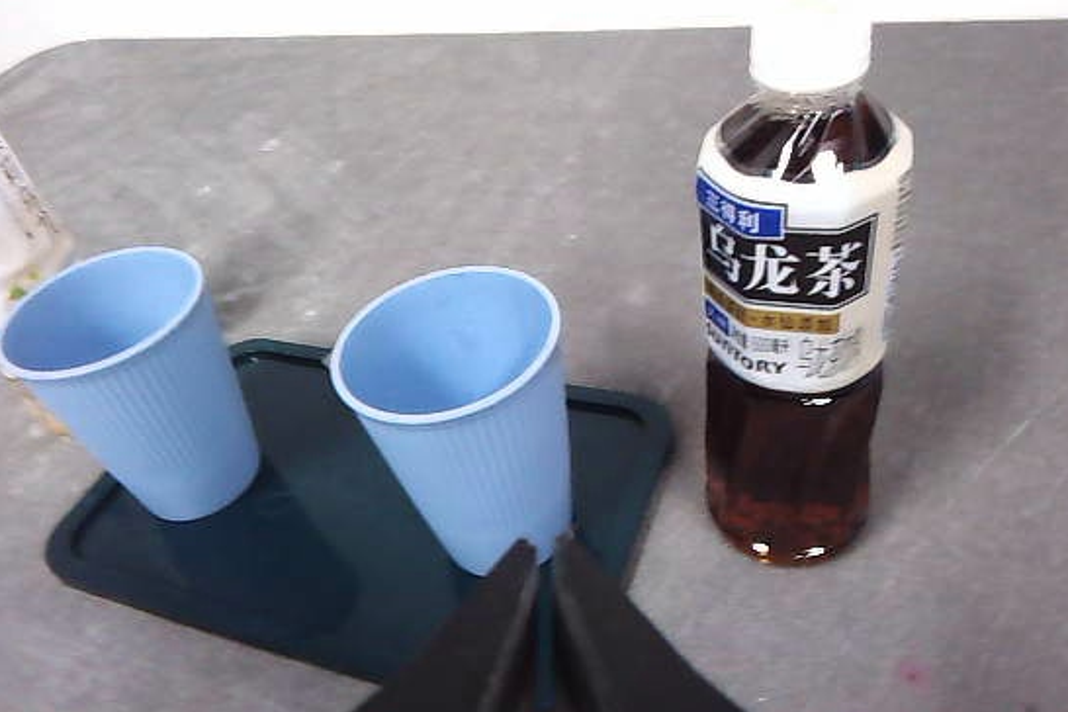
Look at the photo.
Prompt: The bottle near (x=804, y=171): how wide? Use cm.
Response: 5.3 centimeters or so.

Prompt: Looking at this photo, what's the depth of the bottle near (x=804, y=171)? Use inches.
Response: Its depth is about 8.9 inches.

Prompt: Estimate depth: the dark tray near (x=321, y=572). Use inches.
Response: The dark tray near (x=321, y=572) sits about 14.8 inches away.

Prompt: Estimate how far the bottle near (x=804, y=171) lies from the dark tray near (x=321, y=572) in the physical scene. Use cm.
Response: Best guess: 26.0 centimeters.

